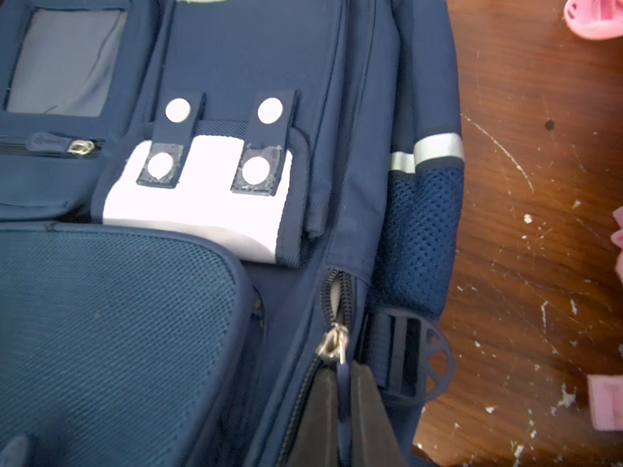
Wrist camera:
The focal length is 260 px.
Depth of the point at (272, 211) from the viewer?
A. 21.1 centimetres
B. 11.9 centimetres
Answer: B.
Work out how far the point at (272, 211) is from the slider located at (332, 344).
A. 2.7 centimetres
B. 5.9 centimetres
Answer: B.
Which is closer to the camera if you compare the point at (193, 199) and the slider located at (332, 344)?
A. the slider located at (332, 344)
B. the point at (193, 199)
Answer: A.
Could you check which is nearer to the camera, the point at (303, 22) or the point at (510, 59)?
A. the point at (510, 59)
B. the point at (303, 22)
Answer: B.
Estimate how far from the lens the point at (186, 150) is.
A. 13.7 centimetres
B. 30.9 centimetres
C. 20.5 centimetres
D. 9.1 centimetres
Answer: A.
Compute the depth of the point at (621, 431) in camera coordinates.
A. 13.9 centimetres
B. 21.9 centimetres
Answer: A.
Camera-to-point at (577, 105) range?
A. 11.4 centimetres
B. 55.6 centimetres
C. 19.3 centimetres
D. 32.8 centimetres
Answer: C.
